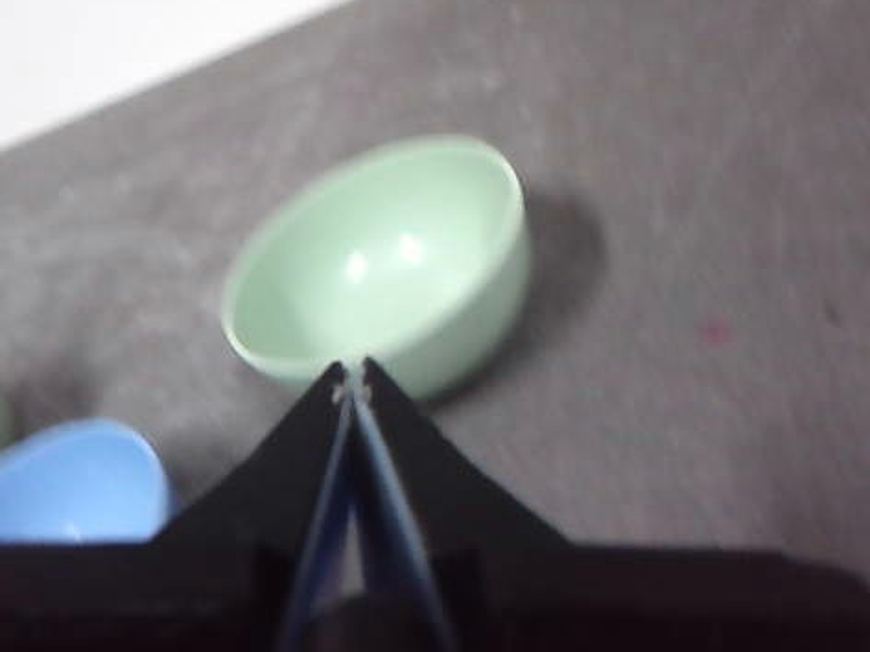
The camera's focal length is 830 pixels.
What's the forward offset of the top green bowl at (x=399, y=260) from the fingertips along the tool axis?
25.6 cm
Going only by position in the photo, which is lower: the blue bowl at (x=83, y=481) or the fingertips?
the blue bowl at (x=83, y=481)
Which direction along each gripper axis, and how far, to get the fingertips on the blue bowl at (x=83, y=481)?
11.2 cm left, then 15.4 cm down, then 16.9 cm forward
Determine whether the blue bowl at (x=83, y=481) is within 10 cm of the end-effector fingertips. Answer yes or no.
no
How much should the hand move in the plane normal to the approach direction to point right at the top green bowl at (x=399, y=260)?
2.3 cm right, then 9.2 cm down
